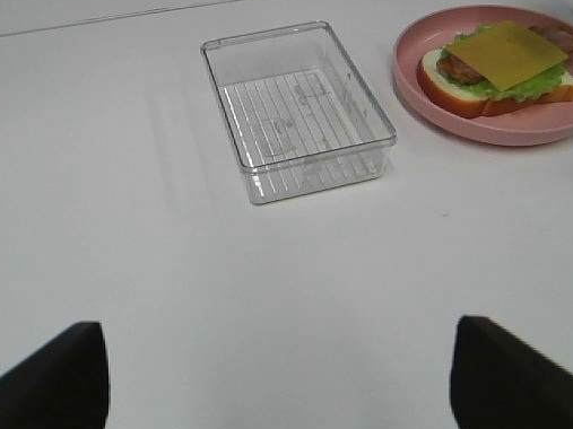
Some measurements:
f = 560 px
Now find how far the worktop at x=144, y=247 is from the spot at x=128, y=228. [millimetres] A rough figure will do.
26 millimetres.
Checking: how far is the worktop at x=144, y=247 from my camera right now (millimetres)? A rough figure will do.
447 millimetres.
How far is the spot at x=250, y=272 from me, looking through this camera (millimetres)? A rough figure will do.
430 millimetres.
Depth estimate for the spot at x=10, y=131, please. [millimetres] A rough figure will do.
539 millimetres.
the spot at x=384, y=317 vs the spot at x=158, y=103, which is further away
The spot at x=158, y=103.
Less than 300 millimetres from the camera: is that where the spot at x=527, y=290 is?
No.
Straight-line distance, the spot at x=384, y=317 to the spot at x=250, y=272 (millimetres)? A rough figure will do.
106 millimetres.
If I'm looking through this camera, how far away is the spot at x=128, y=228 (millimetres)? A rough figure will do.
460 millimetres.
